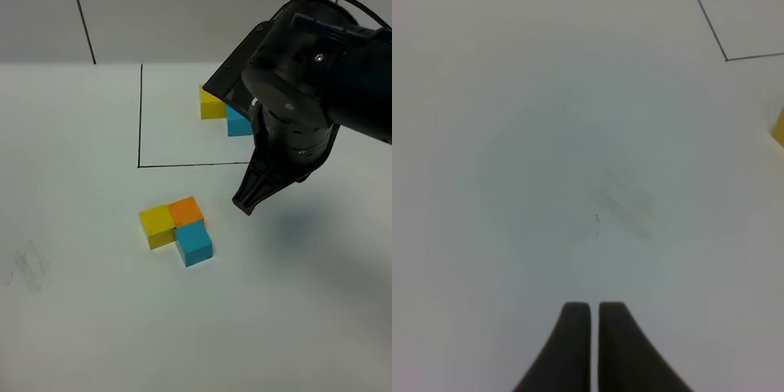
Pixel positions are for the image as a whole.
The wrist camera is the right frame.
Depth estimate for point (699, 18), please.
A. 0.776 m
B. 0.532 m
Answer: B. 0.532 m
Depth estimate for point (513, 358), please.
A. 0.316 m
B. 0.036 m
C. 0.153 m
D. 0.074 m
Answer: A. 0.316 m
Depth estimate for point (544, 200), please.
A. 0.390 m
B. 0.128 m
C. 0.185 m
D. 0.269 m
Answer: A. 0.390 m
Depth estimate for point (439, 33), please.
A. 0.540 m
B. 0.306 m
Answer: A. 0.540 m
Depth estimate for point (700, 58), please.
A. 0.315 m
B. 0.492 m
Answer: B. 0.492 m
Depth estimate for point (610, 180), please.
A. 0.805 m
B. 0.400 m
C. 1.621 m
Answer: B. 0.400 m
